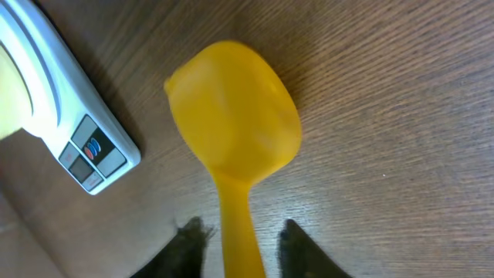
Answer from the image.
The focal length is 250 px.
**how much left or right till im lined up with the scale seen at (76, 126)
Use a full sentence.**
The left/right displacement of the scale relative to the tool tip is 16.6 centimeters to the left.

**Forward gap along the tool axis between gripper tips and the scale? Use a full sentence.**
The scale lies ahead of the gripper tips, along the gripper axis, by 15.3 centimeters.

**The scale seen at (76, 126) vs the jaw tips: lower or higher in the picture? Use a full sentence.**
In the picture, the scale seen at (76, 126) appears higher than the jaw tips.

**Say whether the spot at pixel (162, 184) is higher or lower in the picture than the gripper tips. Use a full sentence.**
The spot at pixel (162, 184) is higher in the picture.

